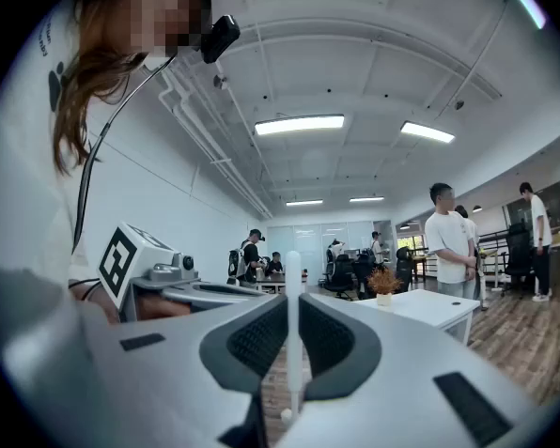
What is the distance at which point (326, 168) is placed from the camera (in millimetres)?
4040

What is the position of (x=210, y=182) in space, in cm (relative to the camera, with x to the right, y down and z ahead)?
(-142.6, -83.2, 268.7)

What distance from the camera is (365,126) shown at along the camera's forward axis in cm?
241.7

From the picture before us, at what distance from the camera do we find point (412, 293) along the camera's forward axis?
808mm

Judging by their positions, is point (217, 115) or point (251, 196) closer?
point (217, 115)

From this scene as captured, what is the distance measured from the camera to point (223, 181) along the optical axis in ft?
10.367

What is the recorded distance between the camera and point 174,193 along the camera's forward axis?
6.033 feet

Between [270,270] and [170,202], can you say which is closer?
[170,202]

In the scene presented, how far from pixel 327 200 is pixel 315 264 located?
2562mm

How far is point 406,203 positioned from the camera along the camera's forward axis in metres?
3.990

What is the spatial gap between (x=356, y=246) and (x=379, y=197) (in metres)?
1.982

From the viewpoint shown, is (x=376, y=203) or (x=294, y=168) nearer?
(x=294, y=168)

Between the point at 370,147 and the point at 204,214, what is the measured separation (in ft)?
13.963

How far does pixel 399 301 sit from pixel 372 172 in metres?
4.615

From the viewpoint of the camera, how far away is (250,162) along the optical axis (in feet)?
11.827

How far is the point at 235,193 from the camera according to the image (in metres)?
3.767

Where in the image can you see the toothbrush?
(292, 361)

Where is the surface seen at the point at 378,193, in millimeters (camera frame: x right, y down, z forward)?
(4046, -1296, 5023)
